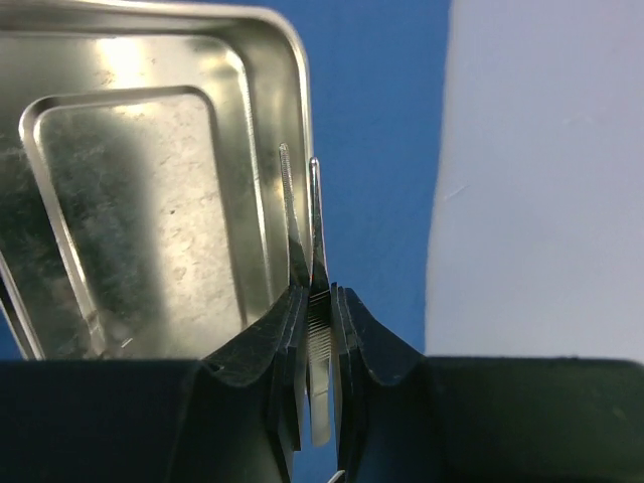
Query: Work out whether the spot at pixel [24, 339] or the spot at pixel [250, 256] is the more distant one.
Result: spot at pixel [250, 256]
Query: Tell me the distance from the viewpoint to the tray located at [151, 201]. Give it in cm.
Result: 21
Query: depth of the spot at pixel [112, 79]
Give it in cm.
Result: 18
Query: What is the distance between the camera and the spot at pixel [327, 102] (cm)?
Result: 29
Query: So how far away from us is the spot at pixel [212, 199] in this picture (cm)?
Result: 24
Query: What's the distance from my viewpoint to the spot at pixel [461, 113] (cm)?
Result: 47
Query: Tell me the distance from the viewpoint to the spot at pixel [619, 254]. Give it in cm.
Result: 41
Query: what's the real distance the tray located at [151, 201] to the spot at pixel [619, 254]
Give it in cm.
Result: 45
